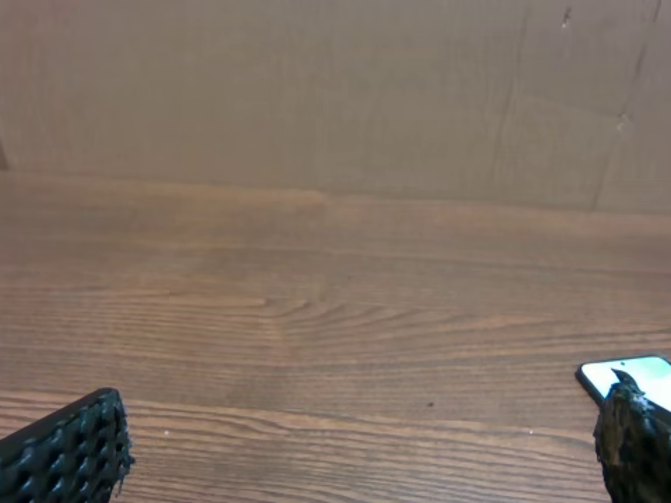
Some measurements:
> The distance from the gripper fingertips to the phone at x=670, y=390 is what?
It's 32.9 cm.
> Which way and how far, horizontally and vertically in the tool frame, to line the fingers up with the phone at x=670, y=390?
Go 23.0 cm to the right and 15.8 cm down.
